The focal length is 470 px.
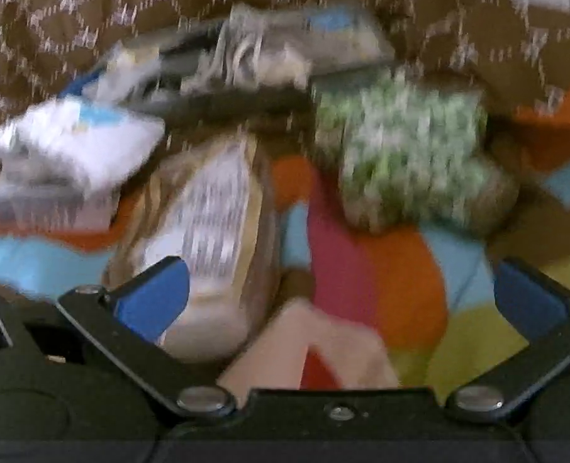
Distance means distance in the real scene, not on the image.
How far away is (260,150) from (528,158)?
0.205 meters

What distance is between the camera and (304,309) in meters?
0.248

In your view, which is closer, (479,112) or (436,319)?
(436,319)

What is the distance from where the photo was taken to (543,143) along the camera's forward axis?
321 mm

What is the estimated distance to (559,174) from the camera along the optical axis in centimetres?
30.1

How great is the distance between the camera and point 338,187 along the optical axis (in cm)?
34.4

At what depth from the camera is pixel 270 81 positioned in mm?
417

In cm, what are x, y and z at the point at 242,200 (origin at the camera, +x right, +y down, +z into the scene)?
(-2.5, -1.8, 27.7)

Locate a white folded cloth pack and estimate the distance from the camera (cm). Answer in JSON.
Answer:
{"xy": [65, 165], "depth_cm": 34.1}

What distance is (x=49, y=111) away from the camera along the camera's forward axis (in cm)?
38.8

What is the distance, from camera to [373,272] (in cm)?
27.8

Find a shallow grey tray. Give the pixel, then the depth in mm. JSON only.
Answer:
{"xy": [247, 95], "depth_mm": 420}

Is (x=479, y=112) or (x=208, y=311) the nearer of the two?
(x=208, y=311)

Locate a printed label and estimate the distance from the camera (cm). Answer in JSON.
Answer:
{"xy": [216, 237], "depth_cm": 25.4}

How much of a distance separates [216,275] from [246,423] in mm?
181

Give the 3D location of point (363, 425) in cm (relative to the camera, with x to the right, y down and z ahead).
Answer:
(0.9, 2.5, 5.5)

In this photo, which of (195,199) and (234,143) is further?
(234,143)

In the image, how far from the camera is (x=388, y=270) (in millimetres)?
279

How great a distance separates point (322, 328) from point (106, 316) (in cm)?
16.9

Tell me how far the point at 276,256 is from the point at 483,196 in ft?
0.454

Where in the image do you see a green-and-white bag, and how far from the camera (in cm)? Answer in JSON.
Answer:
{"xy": [411, 155], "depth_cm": 31.5}
